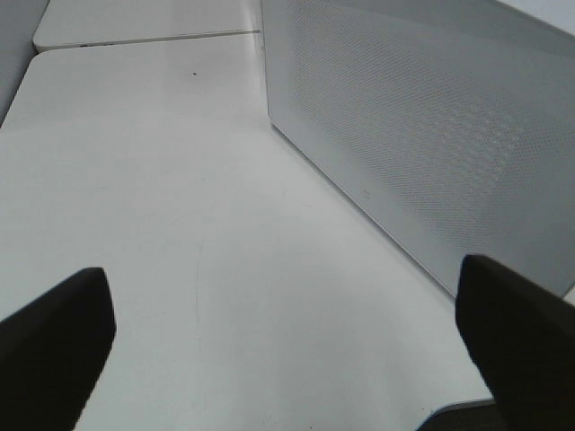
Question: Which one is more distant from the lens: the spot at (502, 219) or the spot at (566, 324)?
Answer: spot at (502, 219)

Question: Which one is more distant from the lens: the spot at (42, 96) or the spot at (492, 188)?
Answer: spot at (42, 96)

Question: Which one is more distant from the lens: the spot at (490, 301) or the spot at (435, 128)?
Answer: spot at (435, 128)

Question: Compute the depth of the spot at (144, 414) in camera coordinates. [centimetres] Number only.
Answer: 34.0

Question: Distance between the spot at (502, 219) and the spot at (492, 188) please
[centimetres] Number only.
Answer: 2.3

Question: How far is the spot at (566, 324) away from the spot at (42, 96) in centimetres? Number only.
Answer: 66.9

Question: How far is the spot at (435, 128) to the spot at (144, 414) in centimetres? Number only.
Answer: 30.2

